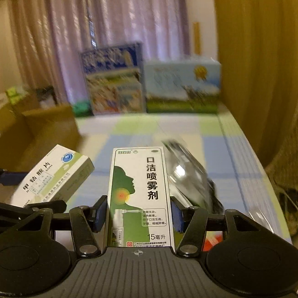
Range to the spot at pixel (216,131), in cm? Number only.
52
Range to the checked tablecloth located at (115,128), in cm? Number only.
58
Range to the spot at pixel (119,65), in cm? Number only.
55
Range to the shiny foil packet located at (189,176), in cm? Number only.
30
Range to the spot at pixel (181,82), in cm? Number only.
56
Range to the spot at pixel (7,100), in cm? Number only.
115
